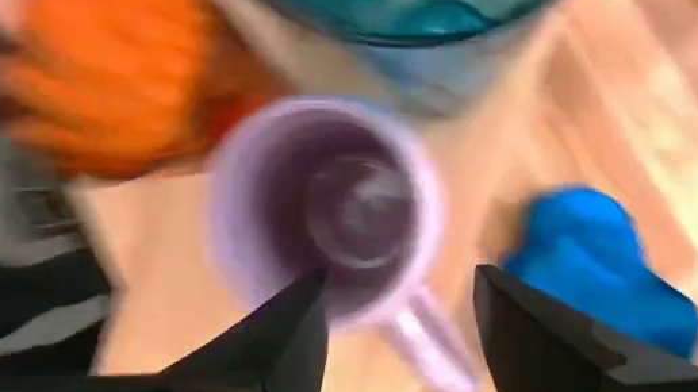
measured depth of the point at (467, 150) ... 24.3 cm
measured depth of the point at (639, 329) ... 31.5 cm
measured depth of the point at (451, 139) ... 24.5 cm
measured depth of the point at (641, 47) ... 35.3 cm
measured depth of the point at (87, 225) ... 46.5 cm
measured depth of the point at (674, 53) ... 34.7 cm
